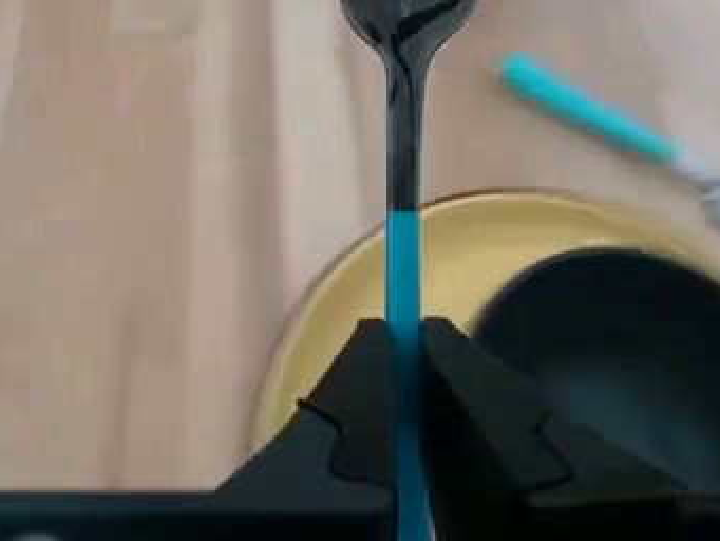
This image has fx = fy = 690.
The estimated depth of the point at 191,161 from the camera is 13.4 in.
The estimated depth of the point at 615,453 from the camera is 2.6 in.
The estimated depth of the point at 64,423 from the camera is 11.0 in.
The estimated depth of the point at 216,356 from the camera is 11.9 in.
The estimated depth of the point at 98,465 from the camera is 10.8 in.
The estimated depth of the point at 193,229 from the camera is 12.8 in.
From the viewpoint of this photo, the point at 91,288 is 12.0 in away.
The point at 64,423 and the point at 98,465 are 0.9 in apart.
